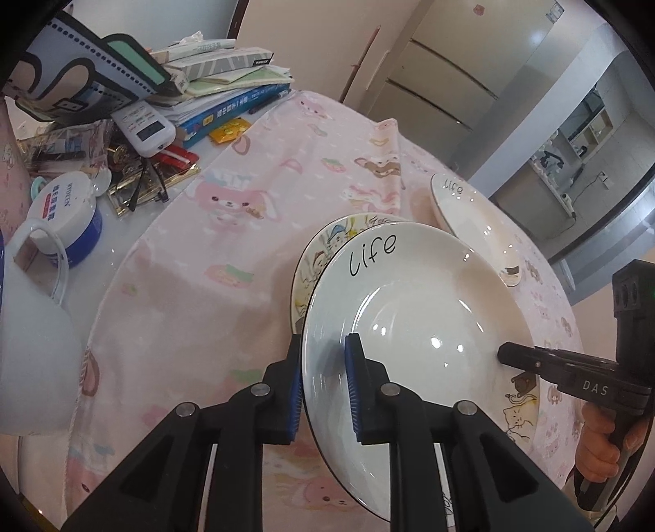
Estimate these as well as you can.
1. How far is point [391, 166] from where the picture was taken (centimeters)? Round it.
32 centimeters
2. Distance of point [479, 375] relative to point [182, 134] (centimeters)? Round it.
35 centimeters
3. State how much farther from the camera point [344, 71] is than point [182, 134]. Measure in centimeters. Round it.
87 centimeters
